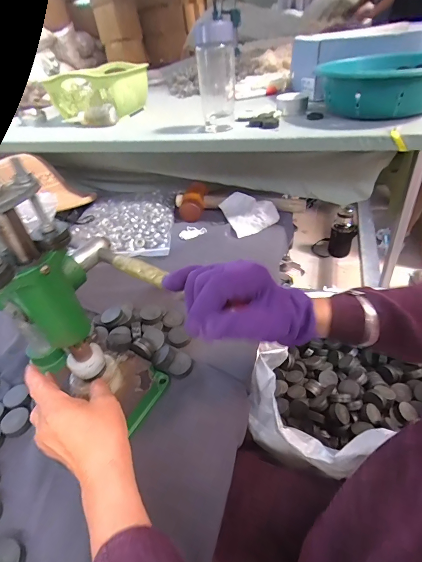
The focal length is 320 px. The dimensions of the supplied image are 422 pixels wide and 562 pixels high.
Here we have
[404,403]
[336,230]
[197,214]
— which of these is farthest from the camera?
[336,230]

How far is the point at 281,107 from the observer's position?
72.3cm

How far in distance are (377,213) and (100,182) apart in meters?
1.399

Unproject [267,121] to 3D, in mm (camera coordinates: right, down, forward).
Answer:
(113, -322, 640)

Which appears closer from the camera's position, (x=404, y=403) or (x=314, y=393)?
(x=404, y=403)

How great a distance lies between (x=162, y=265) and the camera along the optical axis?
2.050 feet

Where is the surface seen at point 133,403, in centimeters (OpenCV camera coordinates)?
(-9.1, 14.3, 37.3)

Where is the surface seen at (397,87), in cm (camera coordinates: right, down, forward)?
(31.8, -33.0, 54.1)

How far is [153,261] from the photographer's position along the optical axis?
2.055 ft

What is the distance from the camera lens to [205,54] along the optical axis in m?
0.590

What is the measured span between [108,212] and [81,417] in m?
0.554

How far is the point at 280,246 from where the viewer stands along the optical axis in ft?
2.296

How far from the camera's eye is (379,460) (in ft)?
0.900

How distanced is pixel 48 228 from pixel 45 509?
286 mm

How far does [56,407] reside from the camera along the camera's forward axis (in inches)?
11.48

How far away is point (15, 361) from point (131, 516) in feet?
1.078

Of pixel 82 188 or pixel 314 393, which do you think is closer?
pixel 314 393

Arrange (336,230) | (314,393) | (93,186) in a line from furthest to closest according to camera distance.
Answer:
(336,230) > (93,186) > (314,393)

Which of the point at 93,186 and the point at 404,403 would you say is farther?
the point at 93,186

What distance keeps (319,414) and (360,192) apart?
0.513 meters

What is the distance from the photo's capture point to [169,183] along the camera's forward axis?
87.0 centimetres

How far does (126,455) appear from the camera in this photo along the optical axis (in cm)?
28.5

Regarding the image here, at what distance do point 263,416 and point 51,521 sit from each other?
11.62 inches
